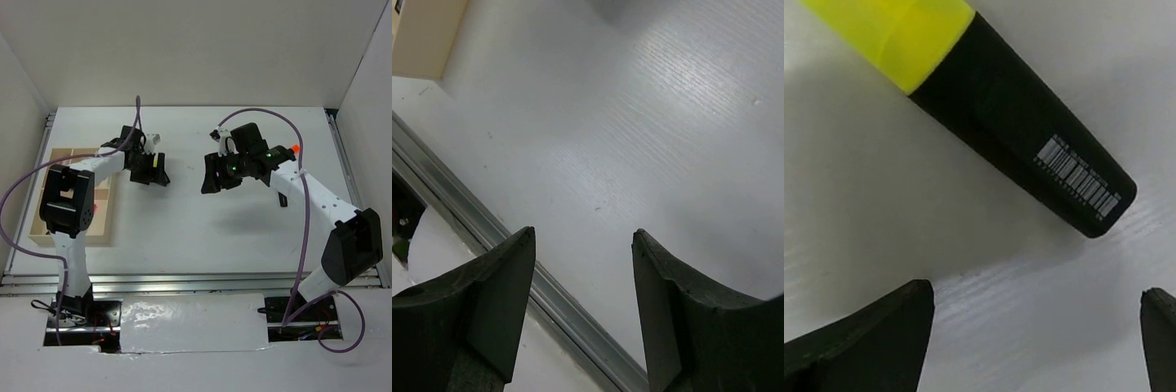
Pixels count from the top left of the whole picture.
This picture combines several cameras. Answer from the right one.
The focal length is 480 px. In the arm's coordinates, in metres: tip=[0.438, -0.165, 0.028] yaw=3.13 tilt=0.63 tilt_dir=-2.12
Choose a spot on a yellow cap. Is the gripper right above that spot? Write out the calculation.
Yellow cap: pixel (895, 16)
Spot straight below the gripper: (1020, 276)
Offset right in the image ≈ -0.034 m
Offset up in the image ≈ 0.079 m
Image right, in the arm's axes = (cos(yaw), sin(yaw)) = (cos(3.13), sin(3.13)) = (-1.000, 0.012)
Image up, in the arm's axes = (-sin(yaw), cos(yaw)) = (-0.012, -1.000)
Move = offset right · image right + offset up · image up = -0.034 · (-1.000, 0.012) + 0.079 · (-0.012, -1.000) = (0.033, -0.079) m
Target = tip + move = (0.438, -0.165) + (0.033, -0.079) = (0.471, -0.244) m
Length of the move = √(0.033² + (-0.079)²) = 0.086 m
Lined up (within 0.02 m)? 0.086 ≥ 0.02, so no
